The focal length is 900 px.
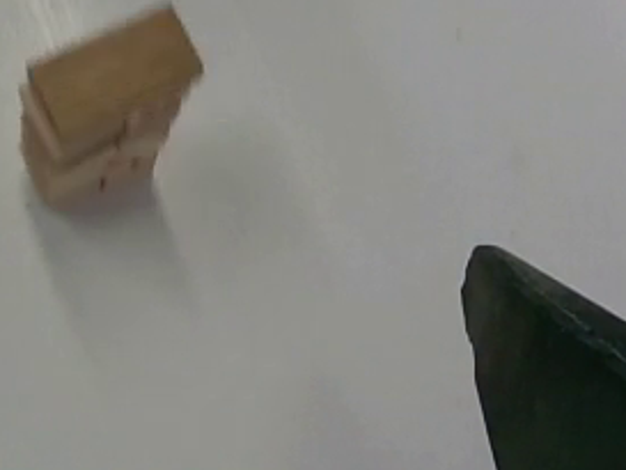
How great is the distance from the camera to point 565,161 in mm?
538

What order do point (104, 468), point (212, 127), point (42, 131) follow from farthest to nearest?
point (212, 127)
point (104, 468)
point (42, 131)

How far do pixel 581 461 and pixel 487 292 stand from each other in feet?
0.130

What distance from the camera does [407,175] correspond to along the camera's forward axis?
0.515m

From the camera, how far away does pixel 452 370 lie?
0.508 metres

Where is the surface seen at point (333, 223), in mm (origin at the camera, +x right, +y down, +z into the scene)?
(10, -7, 502)

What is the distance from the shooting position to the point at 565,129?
540 millimetres

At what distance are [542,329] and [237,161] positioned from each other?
1.273ft

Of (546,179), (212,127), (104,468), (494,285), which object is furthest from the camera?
(546,179)

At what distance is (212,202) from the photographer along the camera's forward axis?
1.599ft

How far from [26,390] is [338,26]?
26.3 cm

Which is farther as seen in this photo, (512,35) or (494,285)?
(512,35)

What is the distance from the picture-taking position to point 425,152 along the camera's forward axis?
0.519m

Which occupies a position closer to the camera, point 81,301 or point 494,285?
point 494,285

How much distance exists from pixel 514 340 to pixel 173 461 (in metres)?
0.370

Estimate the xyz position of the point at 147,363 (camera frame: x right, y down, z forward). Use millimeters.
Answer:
(-86, 66, 471)

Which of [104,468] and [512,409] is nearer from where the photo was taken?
[512,409]

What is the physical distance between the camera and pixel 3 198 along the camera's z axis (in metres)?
0.462

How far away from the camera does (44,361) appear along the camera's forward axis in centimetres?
45.9

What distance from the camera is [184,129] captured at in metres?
0.488

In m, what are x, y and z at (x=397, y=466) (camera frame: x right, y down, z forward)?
(0.044, 0.121, 0.495)

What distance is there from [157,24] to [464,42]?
24.6cm

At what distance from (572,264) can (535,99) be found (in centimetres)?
9.8
